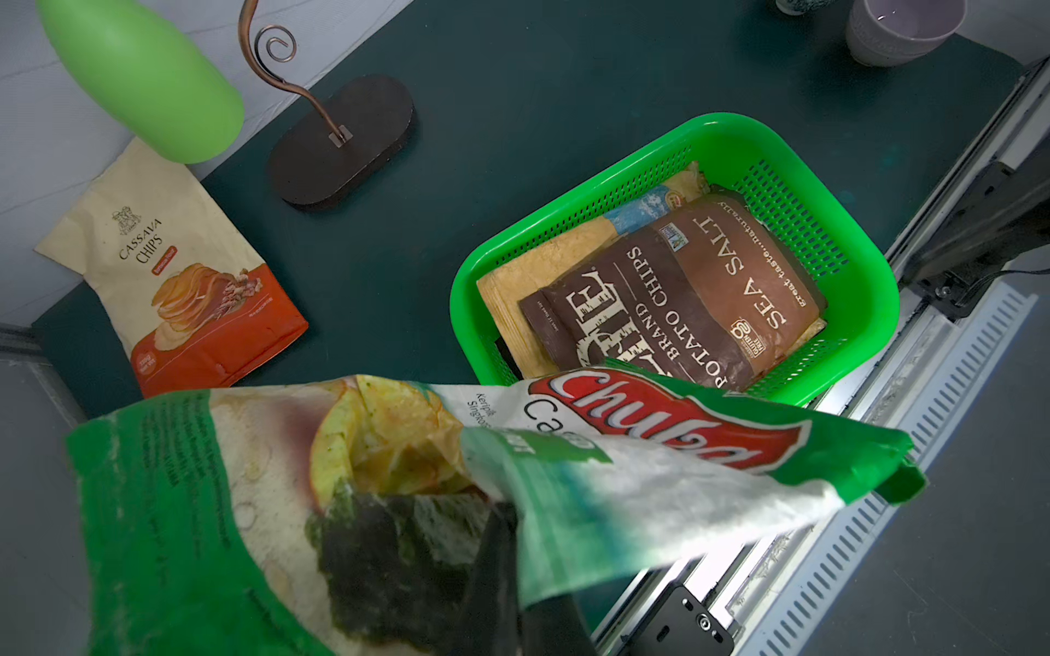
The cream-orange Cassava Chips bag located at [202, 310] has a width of 17.4 cm.
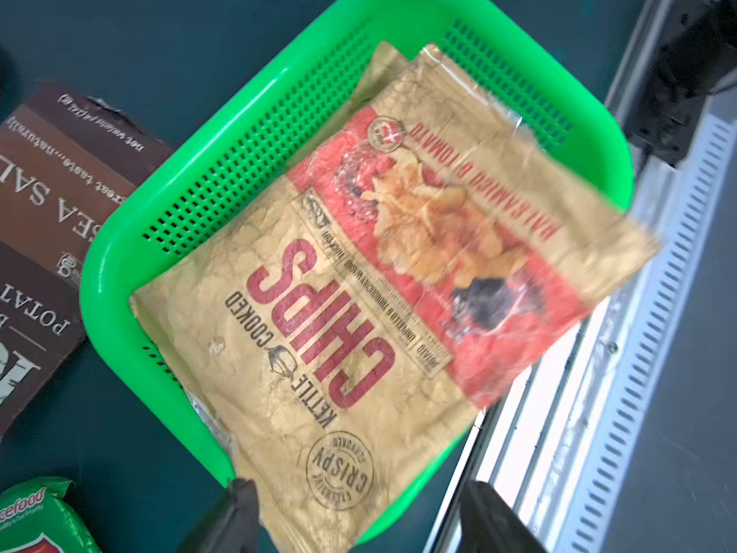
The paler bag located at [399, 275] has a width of 28.2 cm.
